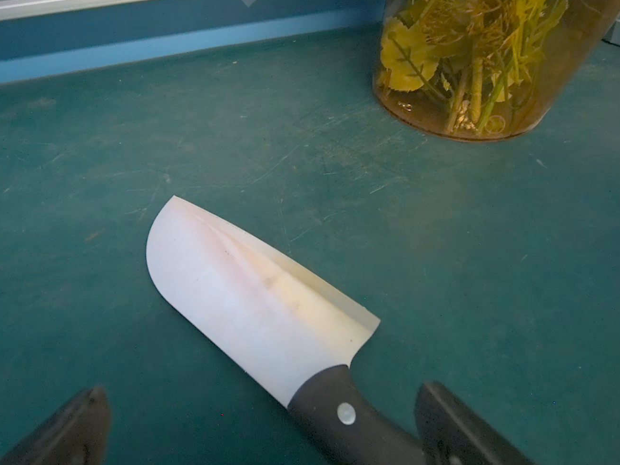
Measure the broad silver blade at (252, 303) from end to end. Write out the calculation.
Actual span ≈ 12.8 cm
Edges: (151, 229), (335, 365)
Span in pixels = √((335 - 151)² + (365 - 229)²) = 229 px
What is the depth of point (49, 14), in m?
0.321
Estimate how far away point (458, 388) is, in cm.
14.5
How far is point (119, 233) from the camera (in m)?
0.206
